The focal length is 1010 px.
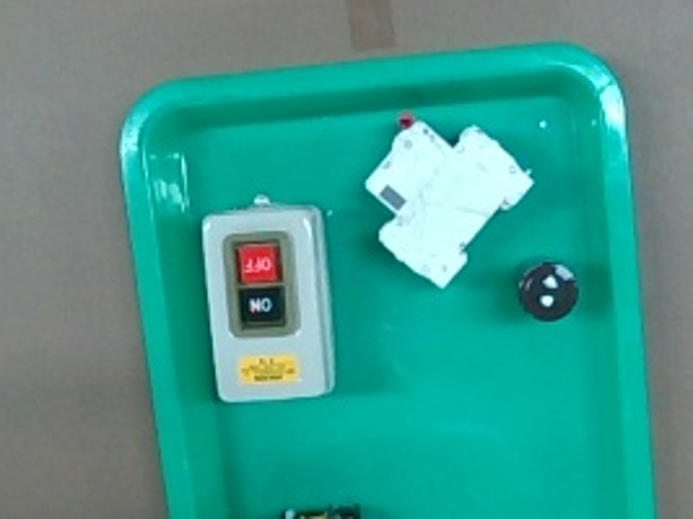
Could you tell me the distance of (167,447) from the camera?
548mm

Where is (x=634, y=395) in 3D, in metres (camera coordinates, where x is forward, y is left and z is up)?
(0.518, -0.153, -0.072)

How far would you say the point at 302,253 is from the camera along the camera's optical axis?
0.513 m

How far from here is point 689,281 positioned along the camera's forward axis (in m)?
0.541

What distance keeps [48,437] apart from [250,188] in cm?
18.5

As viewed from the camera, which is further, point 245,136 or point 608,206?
point 245,136

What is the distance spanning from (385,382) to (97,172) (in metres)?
0.196

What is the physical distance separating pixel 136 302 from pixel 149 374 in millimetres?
42

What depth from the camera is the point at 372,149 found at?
554 millimetres

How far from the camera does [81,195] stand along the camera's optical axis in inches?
22.72

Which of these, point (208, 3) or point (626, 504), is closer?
point (626, 504)

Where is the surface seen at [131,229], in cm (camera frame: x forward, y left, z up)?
(54.6, 11.1, 1.5)

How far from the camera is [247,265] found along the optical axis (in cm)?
51.4

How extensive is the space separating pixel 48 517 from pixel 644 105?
41.0 centimetres

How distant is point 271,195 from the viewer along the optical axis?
0.562 meters

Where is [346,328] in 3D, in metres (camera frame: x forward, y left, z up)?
(0.562, -0.001, -0.039)

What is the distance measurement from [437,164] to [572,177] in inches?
3.10

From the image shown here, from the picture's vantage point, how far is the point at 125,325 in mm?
579

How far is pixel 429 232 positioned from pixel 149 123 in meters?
0.156

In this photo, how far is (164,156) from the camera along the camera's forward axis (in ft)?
1.824

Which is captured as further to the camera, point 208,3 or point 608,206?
point 208,3
